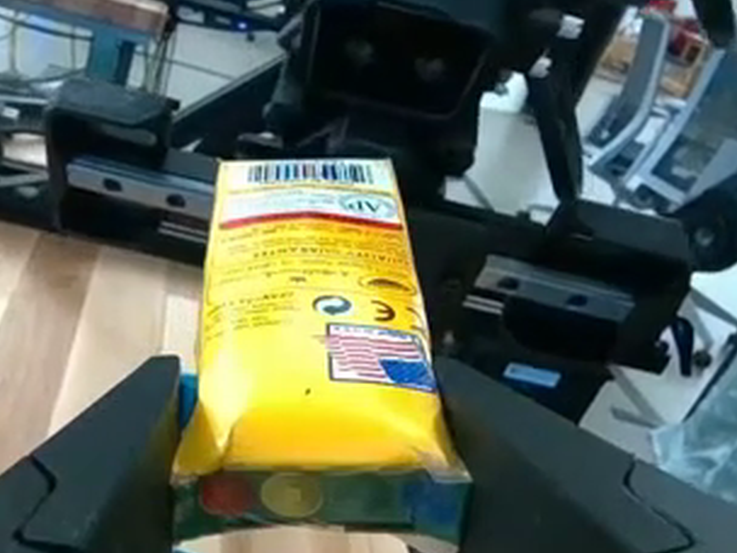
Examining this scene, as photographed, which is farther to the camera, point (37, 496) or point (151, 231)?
point (151, 231)

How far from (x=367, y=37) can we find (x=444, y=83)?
25mm

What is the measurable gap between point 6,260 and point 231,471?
0.463m

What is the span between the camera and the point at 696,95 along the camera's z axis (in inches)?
148.09

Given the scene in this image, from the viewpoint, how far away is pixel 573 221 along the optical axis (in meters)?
0.233

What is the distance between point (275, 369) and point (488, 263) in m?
0.149

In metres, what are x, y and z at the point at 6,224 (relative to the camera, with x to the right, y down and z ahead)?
(-0.262, -0.038, 0.533)

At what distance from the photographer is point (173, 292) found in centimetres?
53.4

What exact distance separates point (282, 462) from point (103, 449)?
22 millimetres

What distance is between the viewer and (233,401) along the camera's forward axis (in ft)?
0.303

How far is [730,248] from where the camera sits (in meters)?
0.654

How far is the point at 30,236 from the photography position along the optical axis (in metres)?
0.531

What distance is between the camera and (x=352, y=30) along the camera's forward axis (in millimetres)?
199

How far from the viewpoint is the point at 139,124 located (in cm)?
22.0

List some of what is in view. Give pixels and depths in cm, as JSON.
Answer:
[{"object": "small yellow box", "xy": [318, 345], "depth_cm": 10.0}]

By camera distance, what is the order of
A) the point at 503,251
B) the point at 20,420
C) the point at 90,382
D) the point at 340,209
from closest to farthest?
the point at 340,209, the point at 503,251, the point at 20,420, the point at 90,382

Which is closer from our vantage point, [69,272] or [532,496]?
[532,496]

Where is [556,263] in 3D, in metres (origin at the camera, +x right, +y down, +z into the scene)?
(0.053, -0.004, 0.242)
